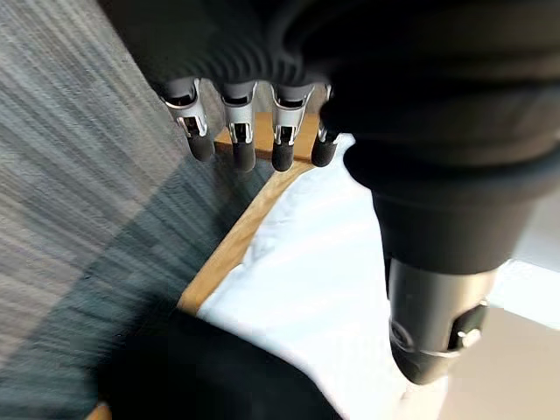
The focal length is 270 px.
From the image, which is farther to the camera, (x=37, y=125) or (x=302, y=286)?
(x=37, y=125)

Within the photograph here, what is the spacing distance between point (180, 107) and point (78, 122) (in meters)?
0.582

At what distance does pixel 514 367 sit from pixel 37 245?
1.589 m

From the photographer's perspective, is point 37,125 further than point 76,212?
No

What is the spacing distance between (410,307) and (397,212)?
3.1 centimetres

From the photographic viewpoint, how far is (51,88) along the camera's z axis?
0.502 m

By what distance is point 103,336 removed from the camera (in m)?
0.728

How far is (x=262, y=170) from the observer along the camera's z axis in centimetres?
99.0

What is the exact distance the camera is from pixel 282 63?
0.066 meters

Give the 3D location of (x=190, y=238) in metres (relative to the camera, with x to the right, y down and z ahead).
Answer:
(-0.296, 0.040, 0.846)

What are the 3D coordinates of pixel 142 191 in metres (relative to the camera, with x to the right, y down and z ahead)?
(-0.362, -0.087, 0.691)

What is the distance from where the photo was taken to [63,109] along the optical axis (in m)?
0.525

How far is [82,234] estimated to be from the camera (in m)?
0.619

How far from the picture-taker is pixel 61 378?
0.672 m

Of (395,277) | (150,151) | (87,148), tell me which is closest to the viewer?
(395,277)

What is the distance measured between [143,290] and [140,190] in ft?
0.956

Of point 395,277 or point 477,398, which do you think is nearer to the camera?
point 395,277

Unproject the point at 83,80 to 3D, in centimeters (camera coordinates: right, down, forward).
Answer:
(-39.4, -28.2, 53.4)

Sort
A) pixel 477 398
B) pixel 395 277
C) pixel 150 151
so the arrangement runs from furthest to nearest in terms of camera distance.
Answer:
pixel 477 398, pixel 150 151, pixel 395 277

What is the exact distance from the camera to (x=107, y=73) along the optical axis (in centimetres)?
55.7

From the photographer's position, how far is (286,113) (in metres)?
0.150

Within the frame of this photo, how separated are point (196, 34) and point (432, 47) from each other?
5.1 cm

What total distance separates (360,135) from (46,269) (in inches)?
29.77
